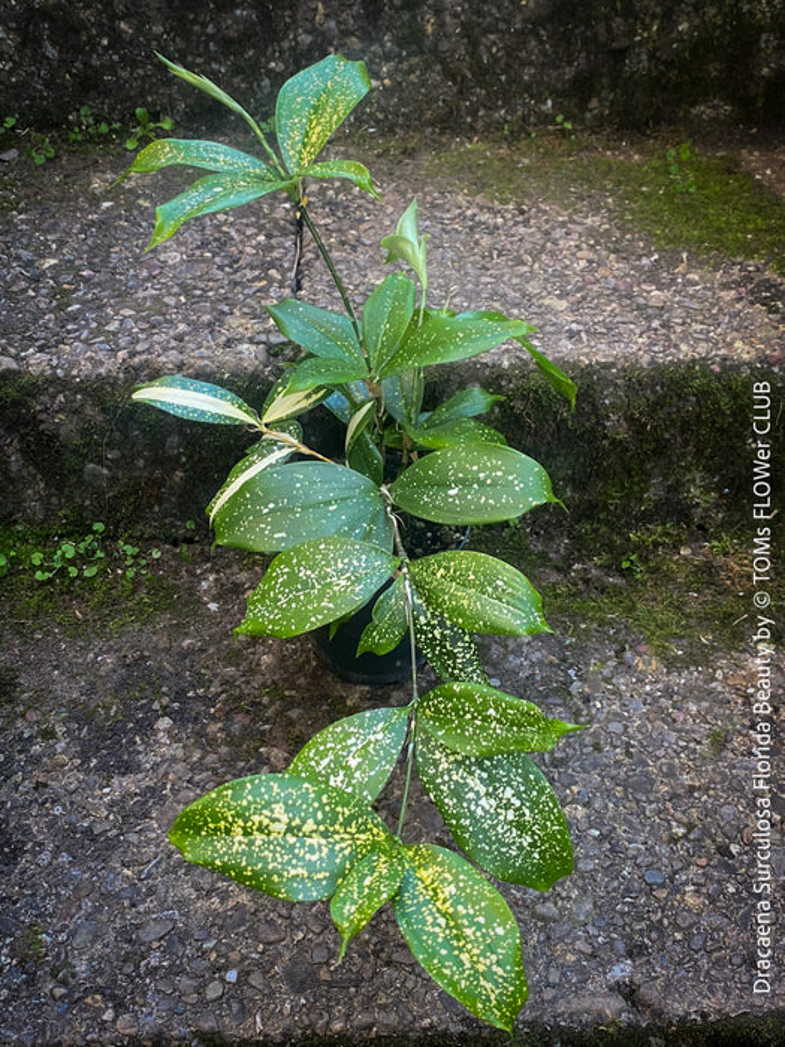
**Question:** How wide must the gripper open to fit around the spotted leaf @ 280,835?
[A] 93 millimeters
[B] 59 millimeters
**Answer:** [B]

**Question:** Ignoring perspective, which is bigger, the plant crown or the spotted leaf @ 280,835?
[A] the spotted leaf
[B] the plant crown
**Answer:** [B]

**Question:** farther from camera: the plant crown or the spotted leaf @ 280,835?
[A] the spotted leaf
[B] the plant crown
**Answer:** [B]

